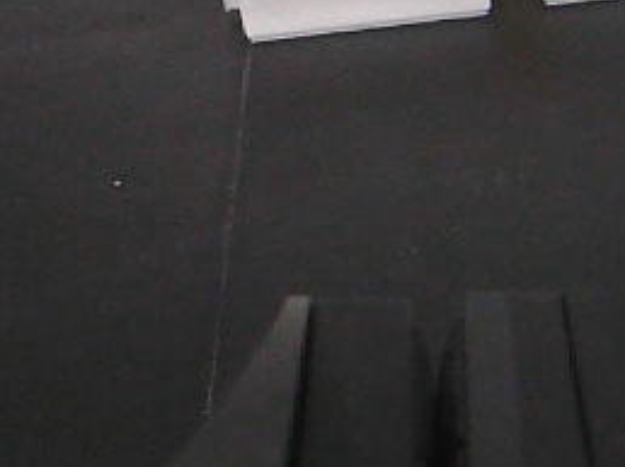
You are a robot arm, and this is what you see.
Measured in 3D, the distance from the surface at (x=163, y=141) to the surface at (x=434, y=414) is 455 mm.
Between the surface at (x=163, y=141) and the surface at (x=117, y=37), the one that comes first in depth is the surface at (x=163, y=141).
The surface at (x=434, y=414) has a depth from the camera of 98 mm.
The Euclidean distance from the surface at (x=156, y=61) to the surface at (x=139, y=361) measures 248 mm.
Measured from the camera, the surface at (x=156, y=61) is 622 mm away.
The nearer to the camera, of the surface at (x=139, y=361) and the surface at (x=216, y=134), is the surface at (x=139, y=361).
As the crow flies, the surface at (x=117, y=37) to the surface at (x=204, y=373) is 302 mm.
